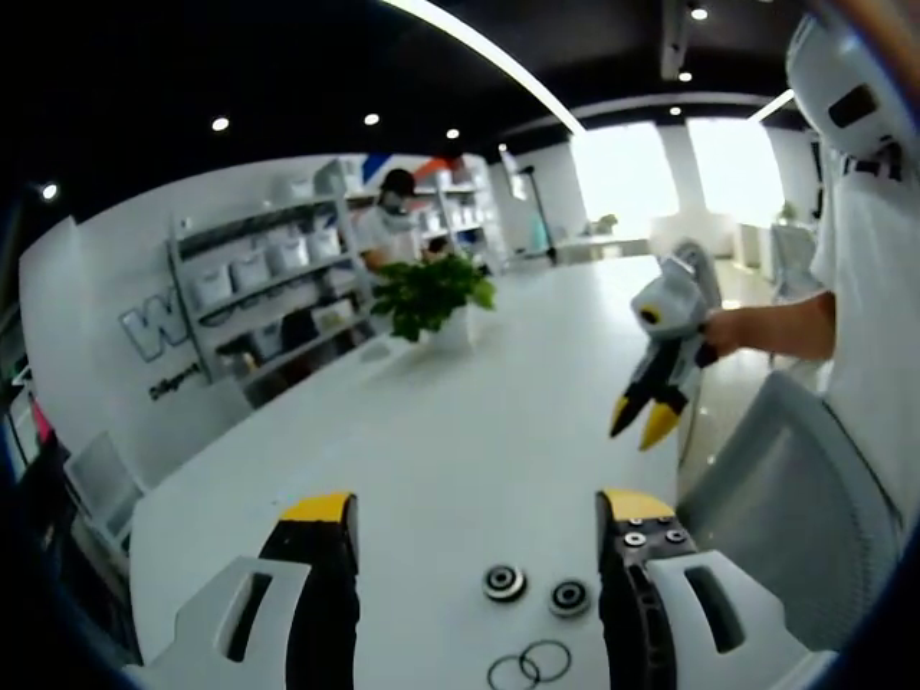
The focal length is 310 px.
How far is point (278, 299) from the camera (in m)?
2.342
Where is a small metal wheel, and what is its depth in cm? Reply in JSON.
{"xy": [503, 582], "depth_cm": 22.9}
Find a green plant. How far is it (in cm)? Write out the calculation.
Location: (420, 293)
Opposite edges: (375, 314), (478, 270)
Span in pixels = √((478 - 375)² + (314 - 270)²) = 112 px
Real span ≈ 31.7 cm
Depth = focal length × real span / span in pixels = 310 × 31.7 / 112 = 87.7 cm
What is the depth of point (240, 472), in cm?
54.3
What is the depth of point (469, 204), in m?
4.054
